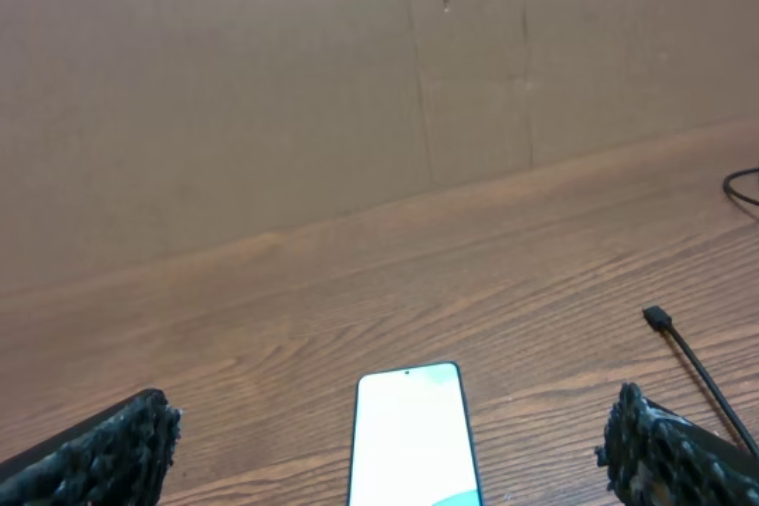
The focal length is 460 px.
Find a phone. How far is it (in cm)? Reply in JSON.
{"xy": [412, 449], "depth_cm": 27.5}
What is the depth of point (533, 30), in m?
0.58
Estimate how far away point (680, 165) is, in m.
0.57
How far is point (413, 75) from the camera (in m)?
0.57
